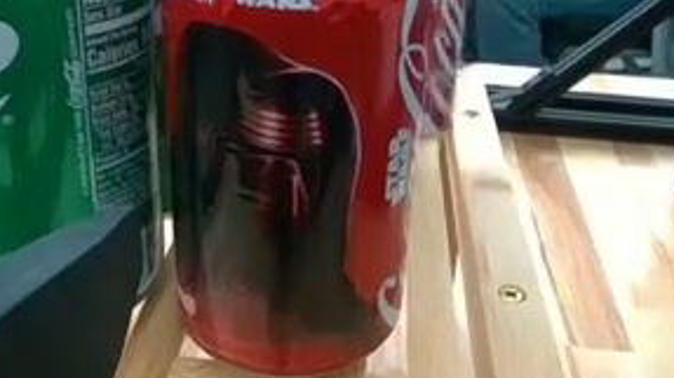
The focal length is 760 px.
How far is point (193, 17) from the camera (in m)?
0.158
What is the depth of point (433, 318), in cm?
23.4
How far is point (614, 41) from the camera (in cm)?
72.4
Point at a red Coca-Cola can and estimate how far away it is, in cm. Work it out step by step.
Position in the image: (292, 127)
Edge pixels: (165, 130), (414, 130)
Size in pixels = 414 - 165 = 249 px
Physical size: about 5.8 cm
Depth = focal length * physical size / size in pixels = 760 * 5.8 / 249 = 17.7 cm
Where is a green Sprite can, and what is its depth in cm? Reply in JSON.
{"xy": [22, 57], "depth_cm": 16.7}
